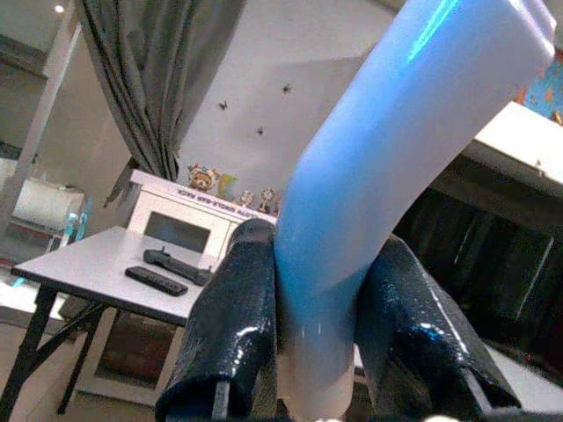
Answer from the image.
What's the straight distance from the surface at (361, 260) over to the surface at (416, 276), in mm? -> 10 millimetres.
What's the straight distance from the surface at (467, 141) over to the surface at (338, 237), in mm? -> 30 millimetres.
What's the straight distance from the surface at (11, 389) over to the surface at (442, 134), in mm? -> 926 millimetres.
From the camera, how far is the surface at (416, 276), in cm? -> 6.6 centimetres.
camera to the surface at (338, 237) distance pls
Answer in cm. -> 6.6 centimetres.
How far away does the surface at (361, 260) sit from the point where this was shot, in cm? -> 6.9 centimetres.
